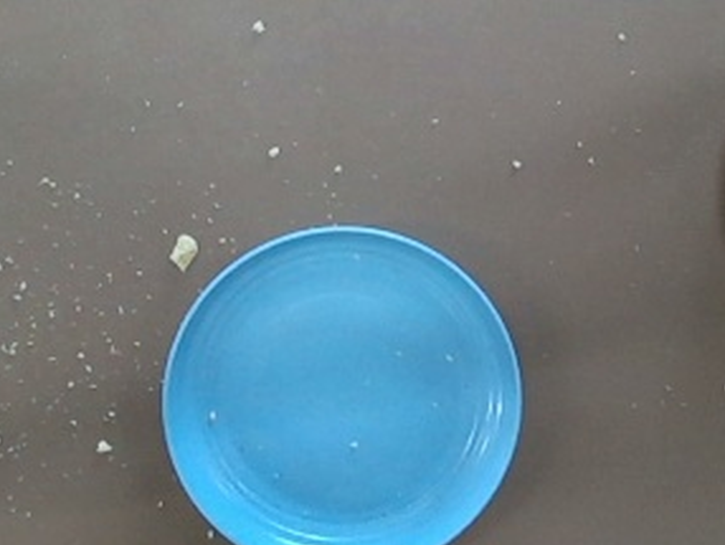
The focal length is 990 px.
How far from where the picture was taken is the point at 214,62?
540 millimetres

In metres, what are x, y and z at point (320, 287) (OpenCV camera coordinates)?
(-0.023, 0.008, 0.550)

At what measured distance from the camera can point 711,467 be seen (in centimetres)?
58.3

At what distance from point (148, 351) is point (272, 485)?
105mm

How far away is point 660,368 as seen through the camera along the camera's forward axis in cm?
57.5

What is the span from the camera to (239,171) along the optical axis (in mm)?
548

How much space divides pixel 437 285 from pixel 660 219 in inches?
5.35

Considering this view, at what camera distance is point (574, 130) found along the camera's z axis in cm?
55.5

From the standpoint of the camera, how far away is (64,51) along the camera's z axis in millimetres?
535

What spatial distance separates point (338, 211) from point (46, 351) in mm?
183

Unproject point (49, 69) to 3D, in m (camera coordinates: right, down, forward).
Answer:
(-0.173, -0.112, 0.536)

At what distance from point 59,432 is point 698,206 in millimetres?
388

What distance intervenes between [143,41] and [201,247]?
118 millimetres

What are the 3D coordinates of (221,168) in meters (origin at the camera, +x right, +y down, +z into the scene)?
(-0.079, -0.058, 0.547)

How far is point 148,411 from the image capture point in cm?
56.2

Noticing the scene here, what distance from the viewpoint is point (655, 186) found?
1.843 ft

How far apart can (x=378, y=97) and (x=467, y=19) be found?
6.6 cm

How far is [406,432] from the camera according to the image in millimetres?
565
